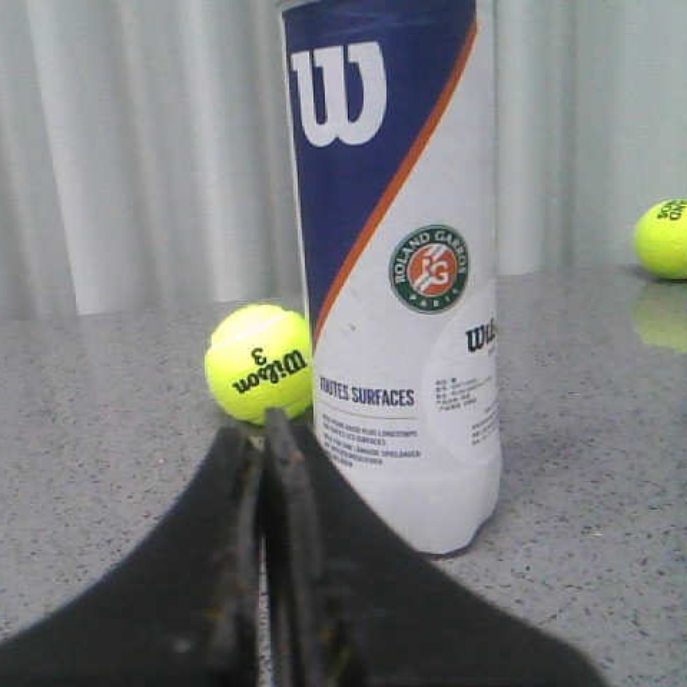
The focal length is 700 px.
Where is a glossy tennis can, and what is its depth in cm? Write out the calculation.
Location: (400, 271)
Opposite edges: (303, 277), (494, 274)
Apparent span = √((494 - 303)² + (277 - 274)²) = 191 px
Physical span ≈ 6.7 cm
Distance from the camera = focal length × physical span / apparent span = 700 × 6.7 / 191 = 24.6 cm
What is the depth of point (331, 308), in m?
0.251
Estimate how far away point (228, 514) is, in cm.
8.7
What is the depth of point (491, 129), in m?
0.237
